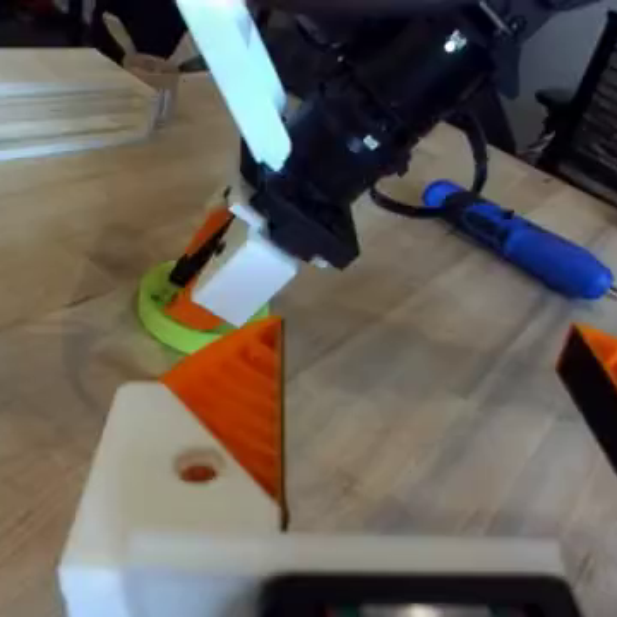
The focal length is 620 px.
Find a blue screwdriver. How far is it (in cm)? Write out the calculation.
Location: (530, 247)
Opposite edges: (516, 265), (535, 226)
Apparent size = √((535 - 516)² + (265 - 226)²) = 43 px
Actual size ≈ 4.2 cm
Depth = focal length × actual size / apparent size = 620 × 4.2 / 43 = 60.6 cm
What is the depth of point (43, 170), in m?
0.549
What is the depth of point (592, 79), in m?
1.673
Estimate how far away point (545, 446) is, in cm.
43.8
